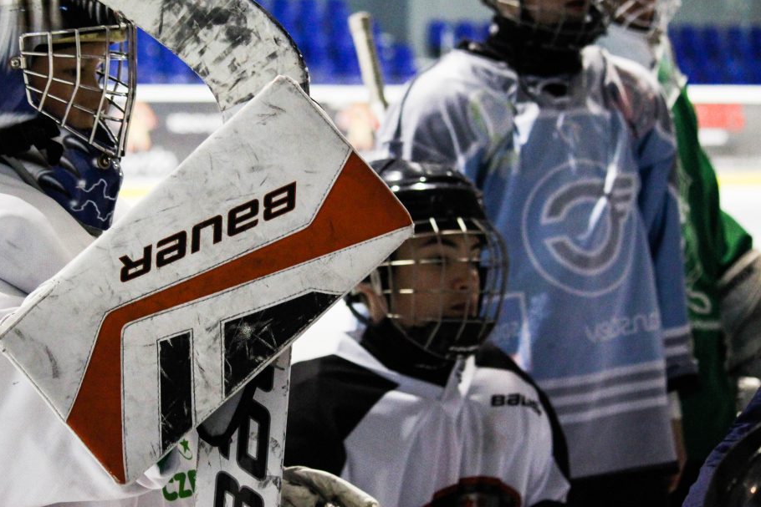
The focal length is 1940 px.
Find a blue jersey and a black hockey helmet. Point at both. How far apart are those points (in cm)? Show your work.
Blue jersey: at (574, 236), depth: about 267.6 cm
Black hockey helmet: at (441, 261), depth: about 239.9 cm
Difference across the image: about 21.0 cm
Depth difference = 267.6 - 239.9 = 27.7 cm
Straight-line distance = sqrt(difference across the image^2 + depth difference^2) = sqrt(21.0^2 + 27.7^2) = 34.8 cm
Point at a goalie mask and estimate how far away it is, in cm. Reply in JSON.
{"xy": [15, 50], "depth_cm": 187.3}
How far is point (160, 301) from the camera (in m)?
1.63
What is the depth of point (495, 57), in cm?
273.6
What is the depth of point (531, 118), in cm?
268.2
